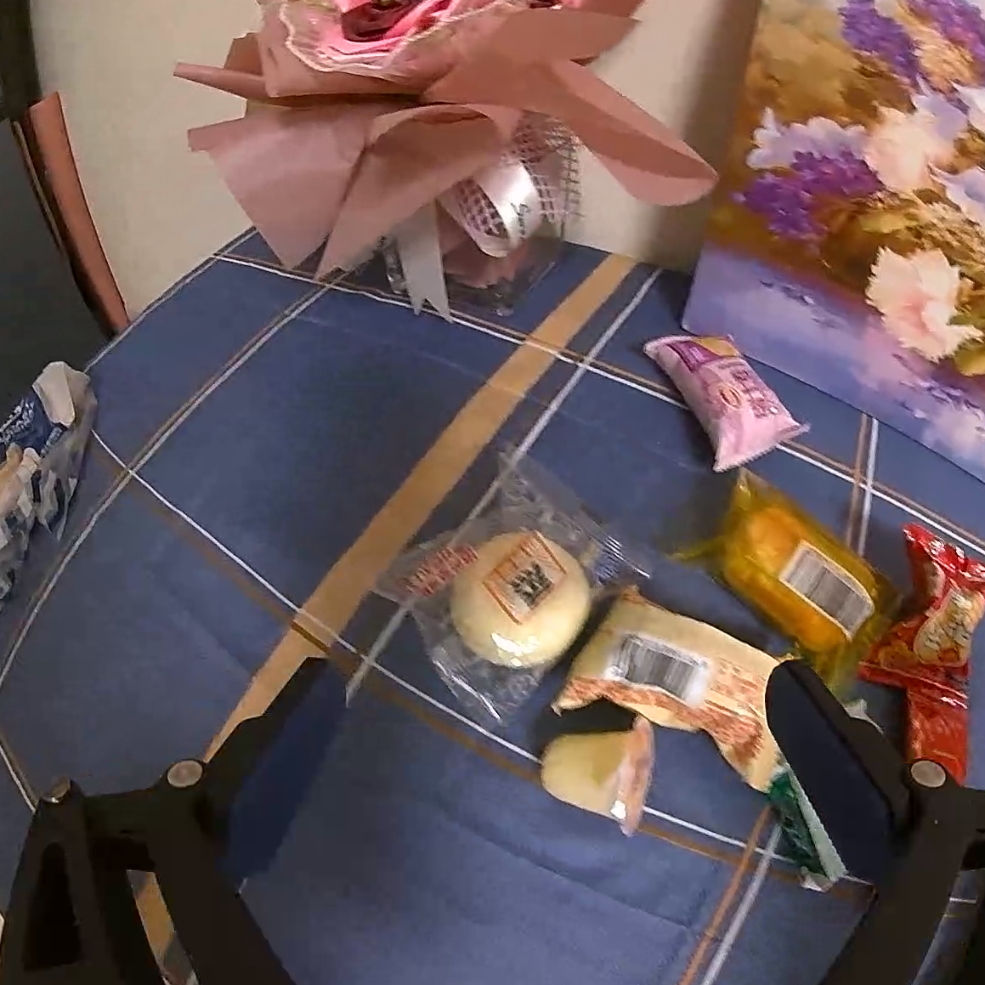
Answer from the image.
Operator: Report the depth value at the round pastry at x=523, y=598. Answer in cm.
Robot: 20.0 cm.
Operator: 7 cm: is the round pastry at x=523, y=598 wider than that? Return a boolean.
Robot: false
Operator: How far is the yellow packet at x=811, y=586 from where the picture was taken, in cm?
Robot: Somewhere near 21.0 cm.
